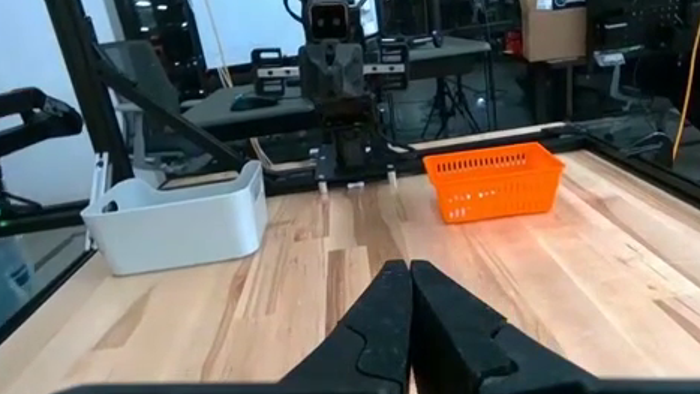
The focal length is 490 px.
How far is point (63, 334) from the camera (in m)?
0.459
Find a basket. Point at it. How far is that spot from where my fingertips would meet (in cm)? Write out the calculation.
Where the fingertips would meet: pixel (414, 280), depth ≈ 10.9 cm
Basket: pixel (496, 182), depth ≈ 55.4 cm
Ahead = object depth - fingertip depth = 55.4 - 10.9 = 44.5 cm
Right of the fingertips ≈ 13.7 cm
Down from the fingertips ≈ -3.6 cm
Distance = sqrt(ahead^2 + right^2 + down^2) = sqrt(44.5^2 + 13.7^2 + (-3.6)^2) = 46.7 cm
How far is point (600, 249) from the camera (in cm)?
47.3
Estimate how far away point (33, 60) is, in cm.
281.8
